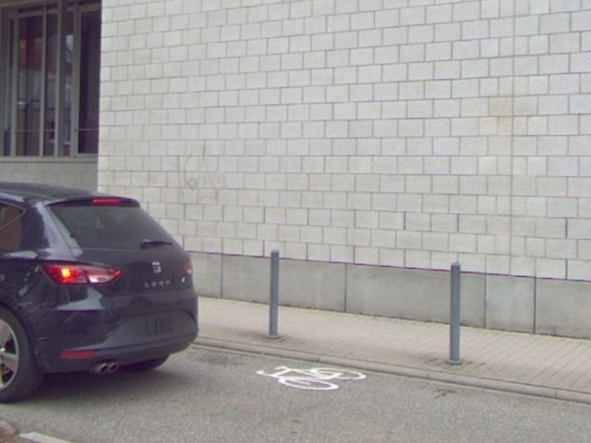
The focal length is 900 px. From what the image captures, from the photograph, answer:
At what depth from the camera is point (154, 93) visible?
38.9ft

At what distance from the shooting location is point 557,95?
951 cm

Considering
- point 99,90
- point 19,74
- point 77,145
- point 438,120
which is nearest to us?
point 438,120

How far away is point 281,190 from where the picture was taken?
10987 millimetres

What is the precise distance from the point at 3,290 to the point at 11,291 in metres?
0.13

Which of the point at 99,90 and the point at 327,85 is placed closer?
the point at 327,85

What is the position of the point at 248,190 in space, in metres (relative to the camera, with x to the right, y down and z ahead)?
(-0.60, -0.37, 11.23)

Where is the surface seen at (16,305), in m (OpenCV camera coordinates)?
(-1.82, 0.53, 5.74)

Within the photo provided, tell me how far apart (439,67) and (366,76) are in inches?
33.9

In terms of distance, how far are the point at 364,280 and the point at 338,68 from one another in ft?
7.80

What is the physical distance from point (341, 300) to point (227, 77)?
3.04m

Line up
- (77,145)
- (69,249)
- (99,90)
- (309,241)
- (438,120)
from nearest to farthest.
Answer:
(69,249), (438,120), (309,241), (99,90), (77,145)

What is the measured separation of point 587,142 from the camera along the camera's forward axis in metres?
9.40

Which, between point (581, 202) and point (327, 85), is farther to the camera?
point (327, 85)

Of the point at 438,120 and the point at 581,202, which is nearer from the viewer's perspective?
the point at 581,202

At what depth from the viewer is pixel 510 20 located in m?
9.70

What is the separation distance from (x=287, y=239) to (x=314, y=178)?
2.59ft

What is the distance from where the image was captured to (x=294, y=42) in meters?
10.8

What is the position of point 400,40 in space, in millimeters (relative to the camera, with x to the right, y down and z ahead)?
(1153, -1954, 10239)

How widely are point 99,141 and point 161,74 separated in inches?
51.3

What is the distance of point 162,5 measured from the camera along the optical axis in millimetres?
11742

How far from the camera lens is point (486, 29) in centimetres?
978

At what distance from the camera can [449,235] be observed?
10056 mm
